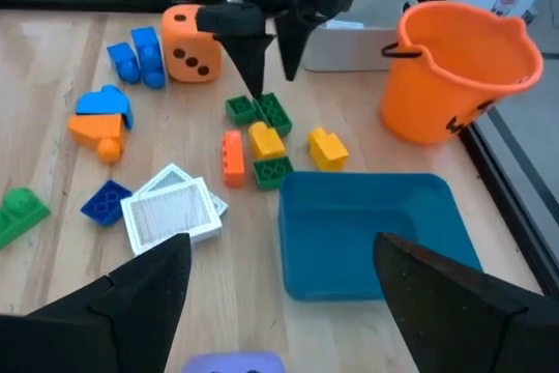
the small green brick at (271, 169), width 4.6 centimetres
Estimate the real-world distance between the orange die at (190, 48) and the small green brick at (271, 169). 20.1 centimetres
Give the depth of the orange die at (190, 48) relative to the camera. 45.0 centimetres
